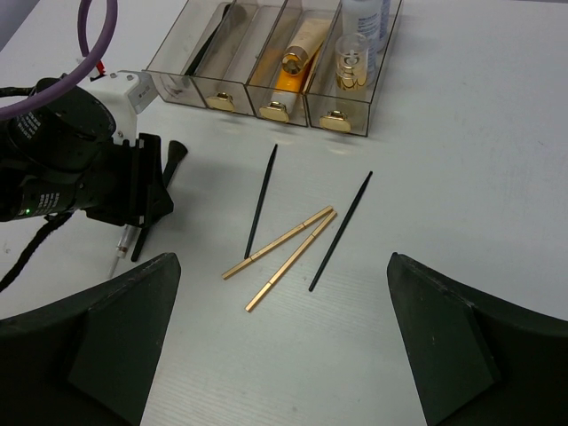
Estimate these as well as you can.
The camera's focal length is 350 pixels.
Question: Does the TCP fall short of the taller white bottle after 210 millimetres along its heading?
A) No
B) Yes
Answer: B)

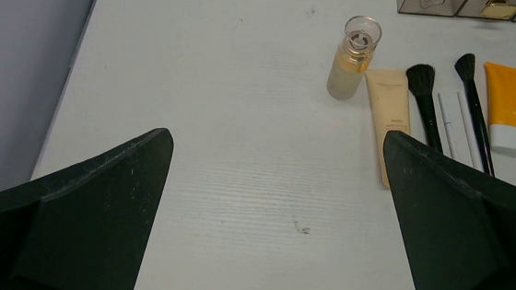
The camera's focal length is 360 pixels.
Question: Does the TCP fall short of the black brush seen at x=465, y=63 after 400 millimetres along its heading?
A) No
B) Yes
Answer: A)

